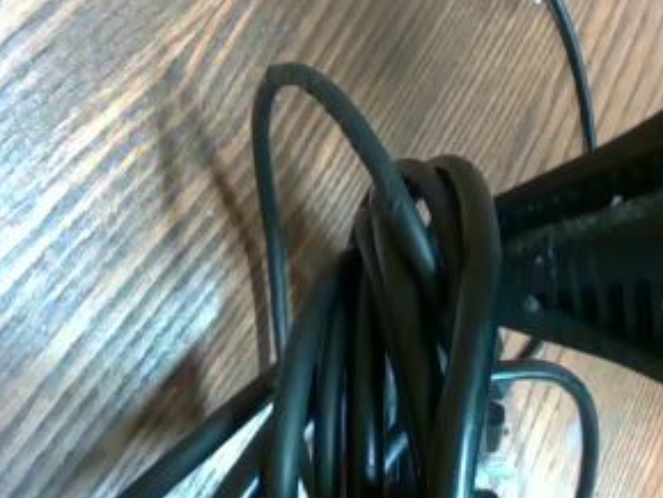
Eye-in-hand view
the surface at (108,19) z-depth: 6 inches
range to the surface at (207,395): 7 inches
distance from camera to the surface at (583,88): 9 inches
additional distance the surface at (14,414) beyond the surface at (340,455): 2 inches
distance from camera to the surface at (113,175): 6 inches
